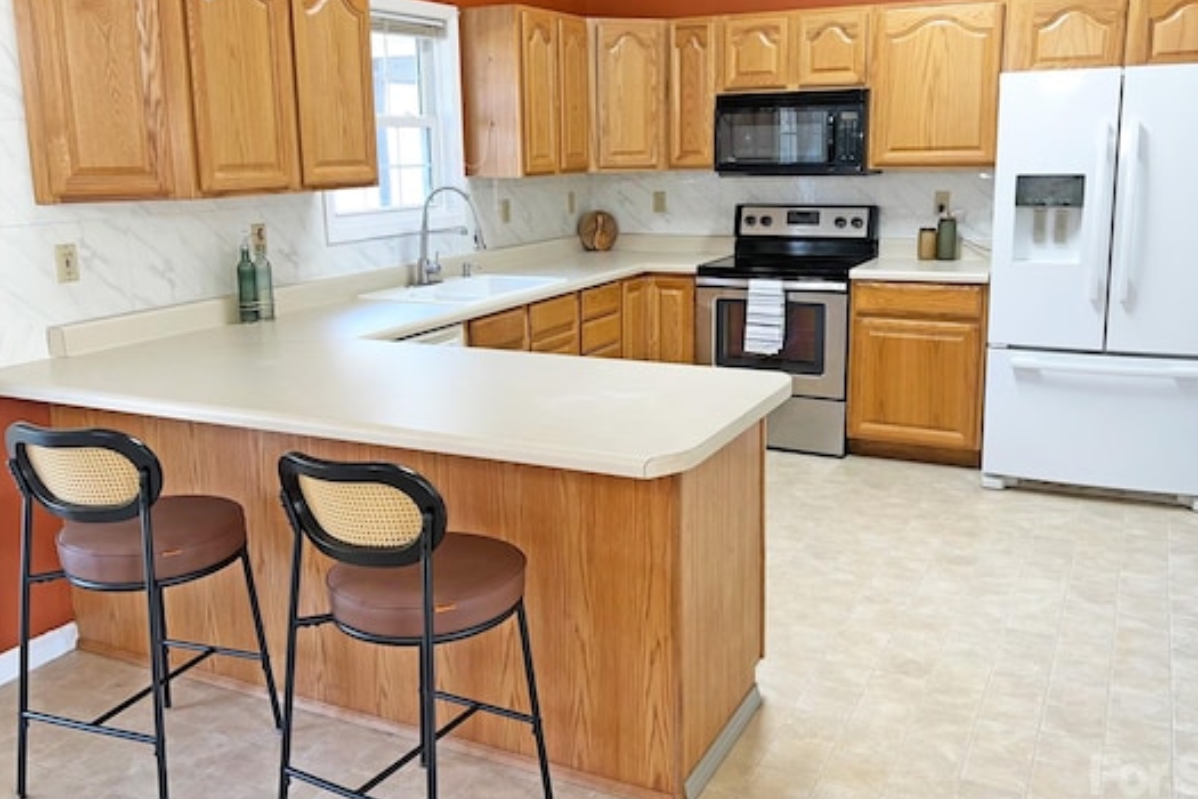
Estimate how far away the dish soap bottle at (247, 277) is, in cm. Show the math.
Edges: (244, 241), (247, 322)
True size ≈ 27.5 cm
Apparent size = √((247 − 244)² + (322 − 241)²) = 81 px
Focal length ≈ 1030 px
Depth = focal length × true size ÷ apparent size = 1030 × 27.5 ÷ 81 = 349.7 cm
